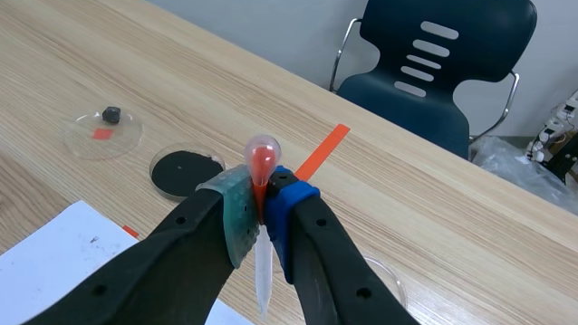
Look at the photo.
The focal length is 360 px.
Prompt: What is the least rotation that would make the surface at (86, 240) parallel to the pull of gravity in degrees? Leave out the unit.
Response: 89

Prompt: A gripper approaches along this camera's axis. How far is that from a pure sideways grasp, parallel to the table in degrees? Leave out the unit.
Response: 47

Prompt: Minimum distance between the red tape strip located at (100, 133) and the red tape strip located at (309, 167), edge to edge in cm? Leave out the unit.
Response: 24.1

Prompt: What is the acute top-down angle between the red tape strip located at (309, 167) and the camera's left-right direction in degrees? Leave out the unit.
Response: 57

